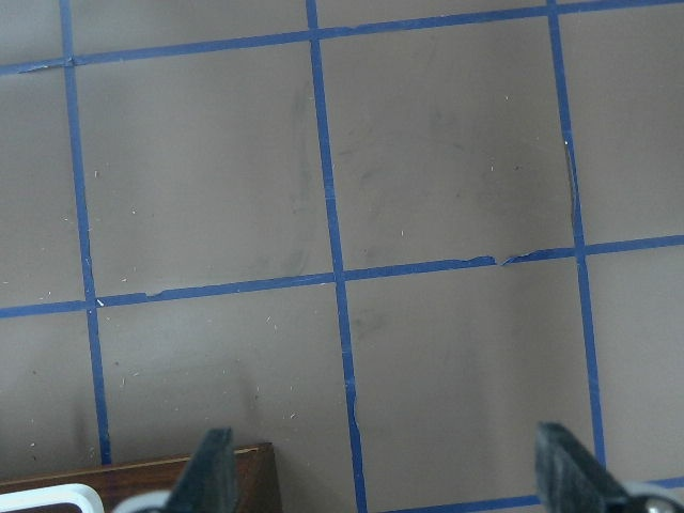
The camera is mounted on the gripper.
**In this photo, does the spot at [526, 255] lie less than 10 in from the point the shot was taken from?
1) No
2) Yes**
1

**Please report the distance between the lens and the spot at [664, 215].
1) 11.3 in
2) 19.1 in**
2

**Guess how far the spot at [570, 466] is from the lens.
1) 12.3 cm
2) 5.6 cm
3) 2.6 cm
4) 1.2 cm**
1

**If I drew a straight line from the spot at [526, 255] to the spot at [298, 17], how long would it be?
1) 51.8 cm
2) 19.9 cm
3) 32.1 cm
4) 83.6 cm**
3

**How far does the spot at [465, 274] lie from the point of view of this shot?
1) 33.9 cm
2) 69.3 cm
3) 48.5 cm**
3

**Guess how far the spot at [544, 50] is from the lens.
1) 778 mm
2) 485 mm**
2

